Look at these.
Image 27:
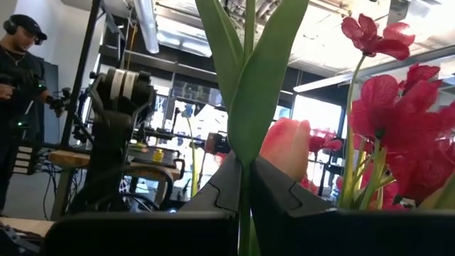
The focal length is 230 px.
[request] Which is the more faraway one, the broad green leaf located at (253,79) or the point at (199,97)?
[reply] The point at (199,97).
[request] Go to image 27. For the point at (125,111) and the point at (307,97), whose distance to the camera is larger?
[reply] The point at (307,97).
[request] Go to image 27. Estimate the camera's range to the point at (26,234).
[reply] 0.52m.
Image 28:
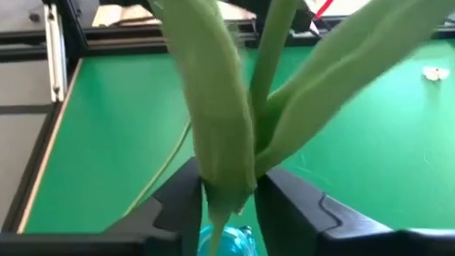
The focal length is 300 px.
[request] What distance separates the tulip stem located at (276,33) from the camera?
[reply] 0.08m.
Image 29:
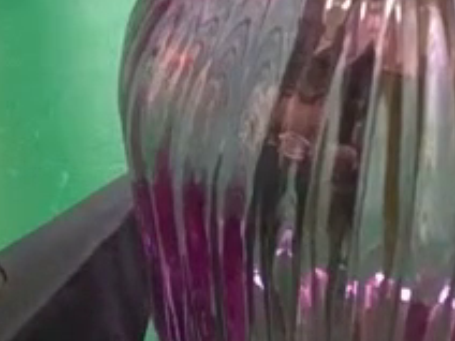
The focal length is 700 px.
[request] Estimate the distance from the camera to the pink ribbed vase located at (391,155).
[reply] 0.06m.
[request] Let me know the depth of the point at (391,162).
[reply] 0.06m.
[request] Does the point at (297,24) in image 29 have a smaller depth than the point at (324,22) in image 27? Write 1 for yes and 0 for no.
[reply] 1
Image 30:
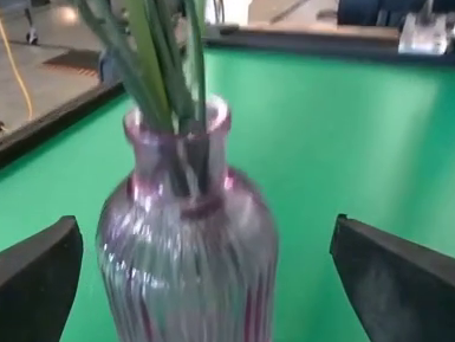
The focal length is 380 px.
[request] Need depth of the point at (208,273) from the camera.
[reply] 0.10m.
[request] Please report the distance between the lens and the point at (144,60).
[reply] 0.08m.
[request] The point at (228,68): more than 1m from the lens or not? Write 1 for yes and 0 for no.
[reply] 0
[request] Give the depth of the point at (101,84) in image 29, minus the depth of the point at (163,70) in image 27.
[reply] -4.43m.
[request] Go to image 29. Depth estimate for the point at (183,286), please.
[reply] 0.08m.
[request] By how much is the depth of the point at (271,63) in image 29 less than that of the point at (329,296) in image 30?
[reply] 0.15m.
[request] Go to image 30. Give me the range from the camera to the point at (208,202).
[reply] 0.11m.
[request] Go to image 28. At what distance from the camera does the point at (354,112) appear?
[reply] 0.46m.
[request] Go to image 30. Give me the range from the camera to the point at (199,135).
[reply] 0.09m.
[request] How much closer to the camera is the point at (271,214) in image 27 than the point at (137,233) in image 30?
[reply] 0.04m.
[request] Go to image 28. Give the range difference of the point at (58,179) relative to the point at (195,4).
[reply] 0.31m.
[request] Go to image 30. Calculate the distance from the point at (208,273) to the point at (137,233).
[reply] 0.02m.
